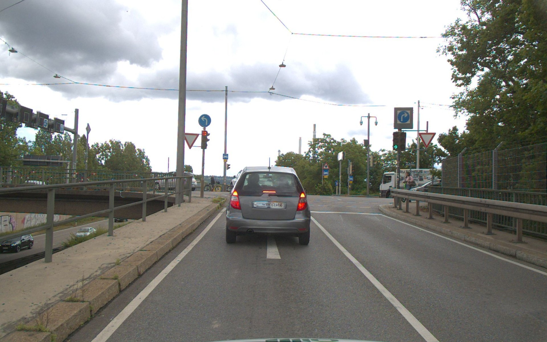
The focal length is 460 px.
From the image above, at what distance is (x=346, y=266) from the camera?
7446 mm

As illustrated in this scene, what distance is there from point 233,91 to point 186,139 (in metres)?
31.2

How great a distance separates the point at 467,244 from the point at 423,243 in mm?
1059

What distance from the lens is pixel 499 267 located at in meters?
7.68

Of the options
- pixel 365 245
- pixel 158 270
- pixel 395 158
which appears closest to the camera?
pixel 158 270

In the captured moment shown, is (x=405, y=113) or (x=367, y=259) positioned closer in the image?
(x=367, y=259)

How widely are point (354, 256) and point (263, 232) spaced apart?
1.79 meters

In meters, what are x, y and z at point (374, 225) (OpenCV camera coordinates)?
(2.88, 1.61, 13.67)

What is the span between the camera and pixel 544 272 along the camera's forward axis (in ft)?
24.0

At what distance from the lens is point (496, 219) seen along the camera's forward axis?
12394mm

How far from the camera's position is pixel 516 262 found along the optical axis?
8.32m

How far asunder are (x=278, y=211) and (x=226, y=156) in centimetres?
4187

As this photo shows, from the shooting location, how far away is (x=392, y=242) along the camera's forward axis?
10.2m

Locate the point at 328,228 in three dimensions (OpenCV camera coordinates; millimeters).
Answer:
(1368, 1562, 12501)

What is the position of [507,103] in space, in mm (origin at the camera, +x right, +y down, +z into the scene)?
(8107, -2161, 16227)

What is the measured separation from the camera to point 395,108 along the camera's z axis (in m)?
22.6

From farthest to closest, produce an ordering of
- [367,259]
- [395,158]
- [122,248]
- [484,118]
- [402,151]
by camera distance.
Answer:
1. [395,158]
2. [402,151]
3. [484,118]
4. [367,259]
5. [122,248]

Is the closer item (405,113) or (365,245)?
(365,245)

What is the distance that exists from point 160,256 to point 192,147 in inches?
594

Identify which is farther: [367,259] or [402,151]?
[402,151]

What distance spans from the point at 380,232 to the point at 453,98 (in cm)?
1756

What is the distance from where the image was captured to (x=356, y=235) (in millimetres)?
11220

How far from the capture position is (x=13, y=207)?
24.7 metres
